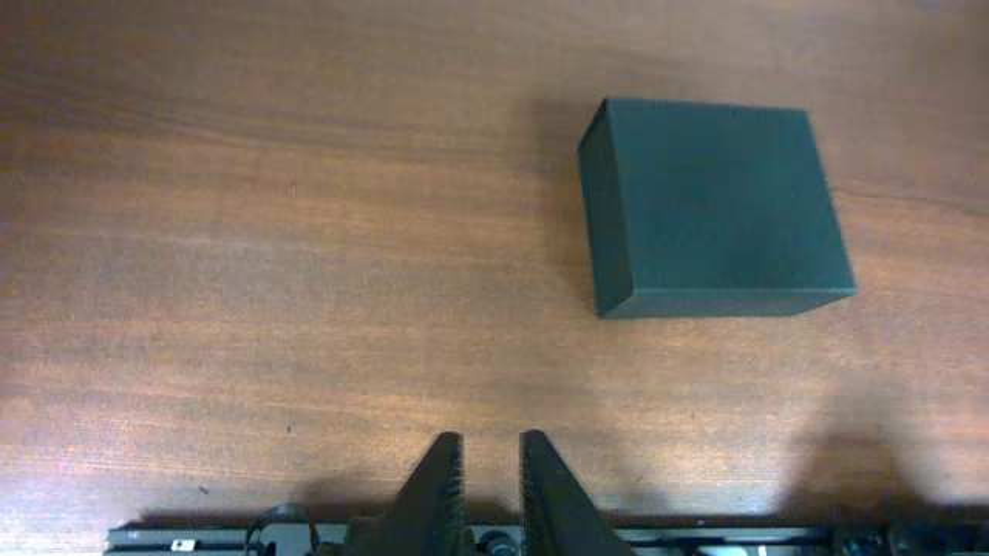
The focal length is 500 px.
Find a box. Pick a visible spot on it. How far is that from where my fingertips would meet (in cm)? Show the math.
Where the fingertips would meet: pixel (492, 456), depth ≈ 9.5 cm
Box: pixel (716, 233), depth ≈ 41.3 cm
Ahead = object depth - fingertip depth = 41.3 - 9.5 = 31.8 cm
Right of the fingertips ≈ 18.2 cm
Down from the fingertips ≈ -7.1 cm
Distance = √(ahead² + right² + down²) = √(31.8² + 18.2² + (-7.1)²) = 37.3 cm
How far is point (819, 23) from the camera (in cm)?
63.9
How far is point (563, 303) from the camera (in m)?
0.464
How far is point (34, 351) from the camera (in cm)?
38.3
